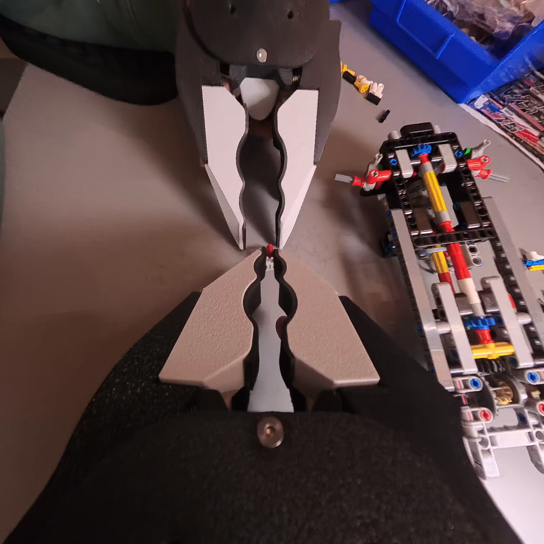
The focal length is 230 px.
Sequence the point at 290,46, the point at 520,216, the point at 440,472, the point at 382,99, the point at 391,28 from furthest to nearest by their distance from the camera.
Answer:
the point at 391,28
the point at 382,99
the point at 520,216
the point at 290,46
the point at 440,472

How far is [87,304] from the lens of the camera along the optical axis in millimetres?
154

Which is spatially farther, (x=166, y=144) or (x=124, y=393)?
(x=166, y=144)

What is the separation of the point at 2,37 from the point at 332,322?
0.385 metres

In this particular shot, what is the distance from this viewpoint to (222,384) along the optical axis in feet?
0.216

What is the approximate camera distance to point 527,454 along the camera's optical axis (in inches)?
6.30

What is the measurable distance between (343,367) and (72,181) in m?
0.238

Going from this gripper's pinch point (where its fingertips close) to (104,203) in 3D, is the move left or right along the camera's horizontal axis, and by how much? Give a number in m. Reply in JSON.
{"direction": "left", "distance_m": 0.133}

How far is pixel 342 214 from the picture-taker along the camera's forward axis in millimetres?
210

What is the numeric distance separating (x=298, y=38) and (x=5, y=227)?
0.755ft

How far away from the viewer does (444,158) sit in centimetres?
16.9

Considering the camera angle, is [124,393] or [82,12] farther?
[82,12]

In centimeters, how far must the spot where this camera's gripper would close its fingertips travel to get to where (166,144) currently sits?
15.2

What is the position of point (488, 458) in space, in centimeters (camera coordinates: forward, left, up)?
(12.8, -12.2, -10.5)

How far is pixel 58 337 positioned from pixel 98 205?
0.328ft

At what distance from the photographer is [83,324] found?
0.150 meters

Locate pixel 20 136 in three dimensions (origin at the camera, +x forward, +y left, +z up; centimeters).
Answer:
(19.1, 21.1, 11.3)

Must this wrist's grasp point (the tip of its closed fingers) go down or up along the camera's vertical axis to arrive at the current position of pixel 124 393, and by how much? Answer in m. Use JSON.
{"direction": "down", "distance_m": 0.046}

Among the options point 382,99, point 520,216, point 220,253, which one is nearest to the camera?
point 220,253

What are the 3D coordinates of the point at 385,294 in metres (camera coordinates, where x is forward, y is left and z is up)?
(0.188, -0.093, -0.018)

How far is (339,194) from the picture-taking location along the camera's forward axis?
0.713 ft

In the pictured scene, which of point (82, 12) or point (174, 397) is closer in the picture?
point (174, 397)

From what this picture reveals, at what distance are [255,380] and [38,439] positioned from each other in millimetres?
123

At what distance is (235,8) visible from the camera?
0.385ft

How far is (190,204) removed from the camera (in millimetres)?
192

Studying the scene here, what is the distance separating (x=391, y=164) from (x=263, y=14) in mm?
119

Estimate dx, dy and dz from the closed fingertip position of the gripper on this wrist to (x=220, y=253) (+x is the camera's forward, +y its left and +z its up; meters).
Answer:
(0.028, 0.041, 0.000)
